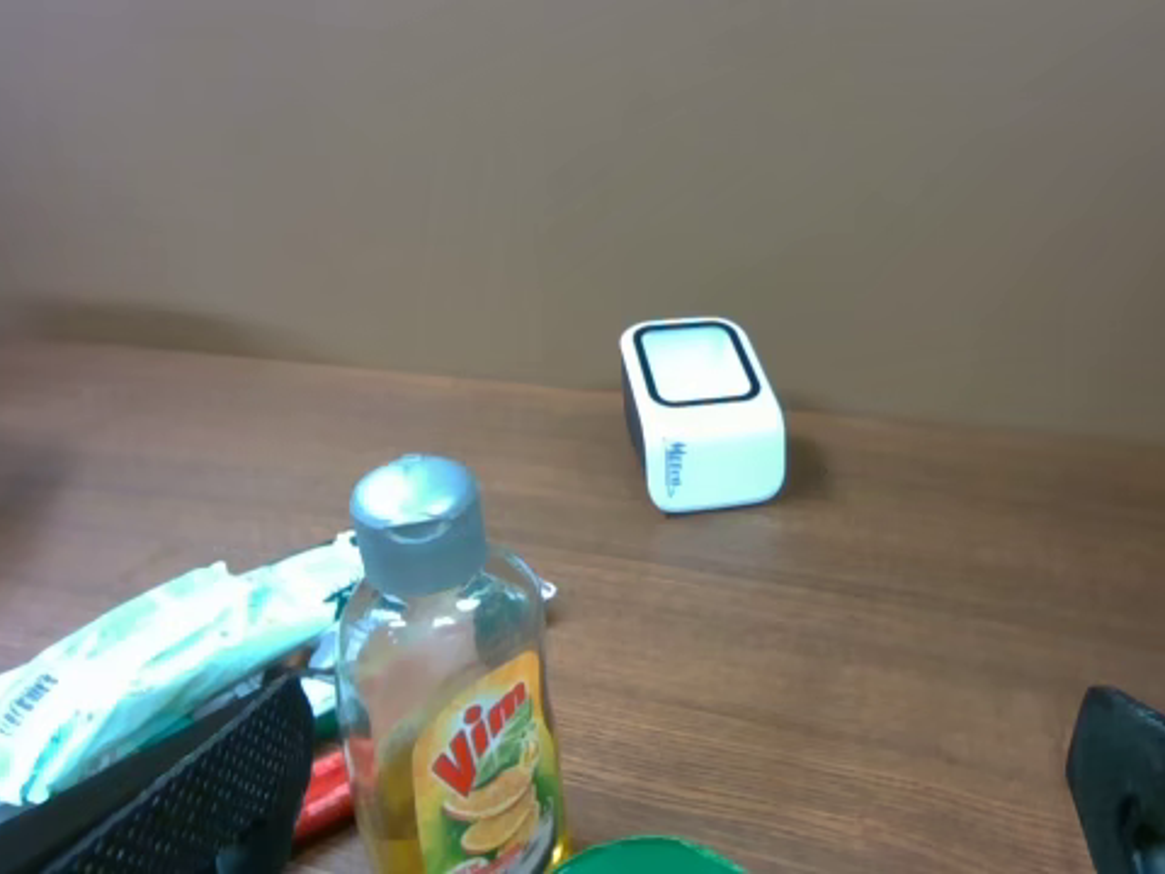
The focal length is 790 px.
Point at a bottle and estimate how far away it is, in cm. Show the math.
Position in the image: (442, 676)
Opposite edges: (339, 678), (542, 656)
Size in pixels = √((542 - 339)² + (678 - 656)²) = 204 px
Physical size ≈ 5.2 cm
Distance = focal length · physical size / size in pixels = 790 · 5.2 / 204 = 20.1 cm
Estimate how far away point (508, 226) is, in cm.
63.0
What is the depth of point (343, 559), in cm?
39.6
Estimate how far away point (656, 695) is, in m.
0.355
